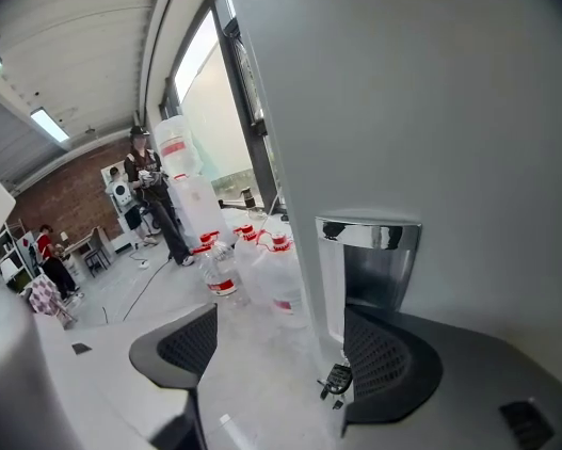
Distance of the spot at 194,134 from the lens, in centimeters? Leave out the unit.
181.9
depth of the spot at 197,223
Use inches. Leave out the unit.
44.3
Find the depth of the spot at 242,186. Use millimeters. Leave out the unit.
1590
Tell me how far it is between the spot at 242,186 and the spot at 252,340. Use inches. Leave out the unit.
52.7
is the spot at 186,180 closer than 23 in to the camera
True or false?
False.
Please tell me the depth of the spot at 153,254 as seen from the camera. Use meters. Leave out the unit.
2.142
